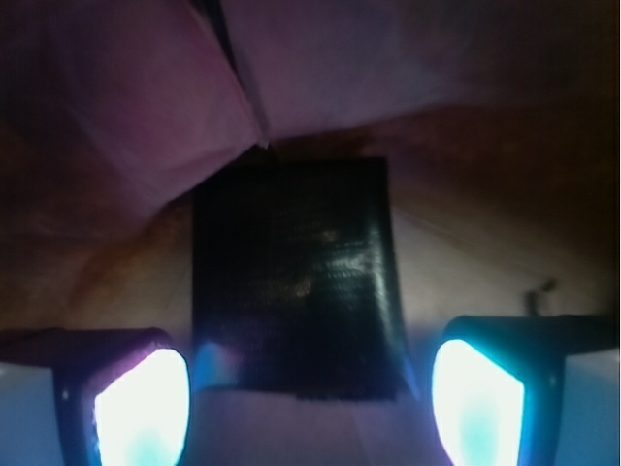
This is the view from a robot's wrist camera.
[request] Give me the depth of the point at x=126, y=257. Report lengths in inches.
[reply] 3.3 inches
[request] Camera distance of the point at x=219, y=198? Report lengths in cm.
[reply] 7.9 centimeters
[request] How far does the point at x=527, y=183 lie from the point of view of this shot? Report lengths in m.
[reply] 0.081 meters
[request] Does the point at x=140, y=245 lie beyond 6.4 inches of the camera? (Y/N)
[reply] N
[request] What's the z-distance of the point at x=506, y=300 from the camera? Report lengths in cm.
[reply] 8.0 centimeters
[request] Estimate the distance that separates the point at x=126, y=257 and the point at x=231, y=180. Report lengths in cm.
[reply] 3.5 centimeters
